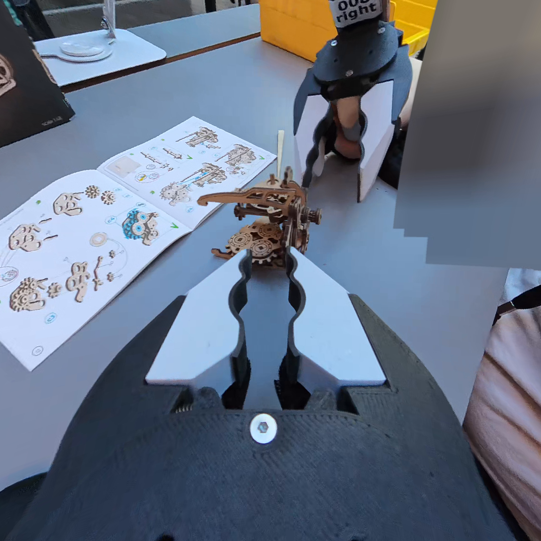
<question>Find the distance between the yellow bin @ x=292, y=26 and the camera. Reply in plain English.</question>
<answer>Somewhere near 43.4 cm.</answer>
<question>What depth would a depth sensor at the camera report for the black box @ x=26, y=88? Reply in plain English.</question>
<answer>About 24.6 cm.</answer>
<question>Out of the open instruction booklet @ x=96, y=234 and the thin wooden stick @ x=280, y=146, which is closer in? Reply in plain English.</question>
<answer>The open instruction booklet is closer to the camera.</answer>
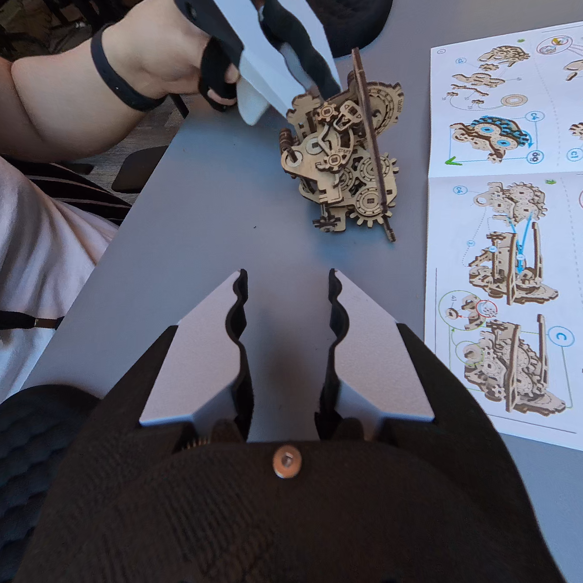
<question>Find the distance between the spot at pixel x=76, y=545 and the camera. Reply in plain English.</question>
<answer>Somewhere near 4.1 cm.</answer>
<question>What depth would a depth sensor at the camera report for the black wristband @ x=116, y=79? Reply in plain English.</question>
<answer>About 23.5 cm.</answer>
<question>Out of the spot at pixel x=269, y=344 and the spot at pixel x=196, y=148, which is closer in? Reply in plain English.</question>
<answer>The spot at pixel x=269, y=344 is closer to the camera.</answer>
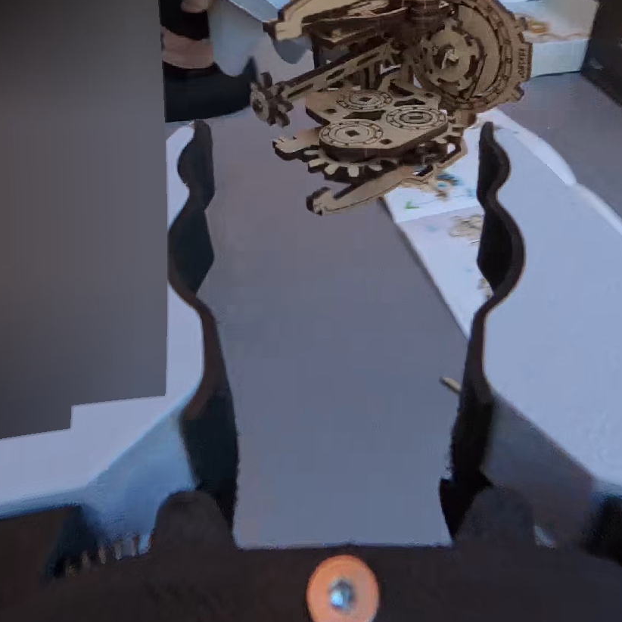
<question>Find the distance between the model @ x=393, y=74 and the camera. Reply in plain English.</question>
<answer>Somewhere near 17.3 cm.</answer>
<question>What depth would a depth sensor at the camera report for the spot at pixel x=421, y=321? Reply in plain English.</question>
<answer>About 33.7 cm.</answer>
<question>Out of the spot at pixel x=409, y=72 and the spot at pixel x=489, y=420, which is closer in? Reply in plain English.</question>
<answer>The spot at pixel x=489, y=420 is closer to the camera.</answer>
